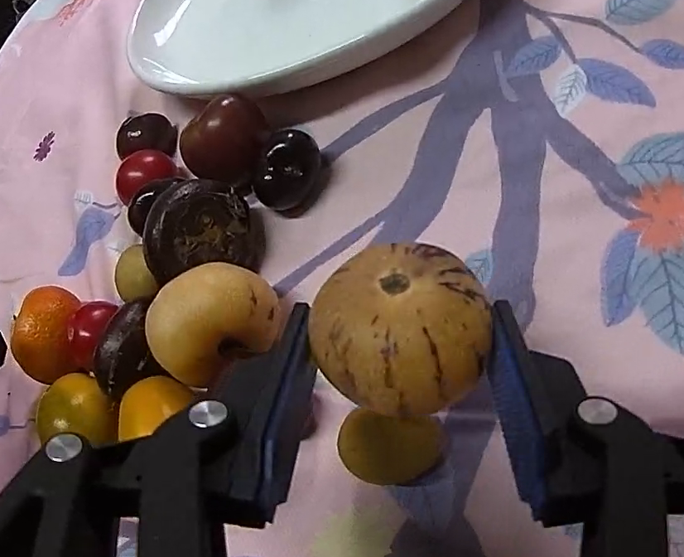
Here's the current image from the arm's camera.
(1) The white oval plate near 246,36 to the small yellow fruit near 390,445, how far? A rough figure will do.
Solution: 24 cm
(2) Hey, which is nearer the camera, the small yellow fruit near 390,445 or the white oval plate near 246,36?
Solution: the small yellow fruit
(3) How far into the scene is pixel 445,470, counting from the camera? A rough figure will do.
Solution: 14 cm
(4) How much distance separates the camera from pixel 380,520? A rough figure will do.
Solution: 14 cm
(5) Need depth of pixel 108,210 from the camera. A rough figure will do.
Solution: 26 cm
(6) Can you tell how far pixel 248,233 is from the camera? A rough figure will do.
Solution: 19 cm
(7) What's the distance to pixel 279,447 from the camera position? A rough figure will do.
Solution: 9 cm
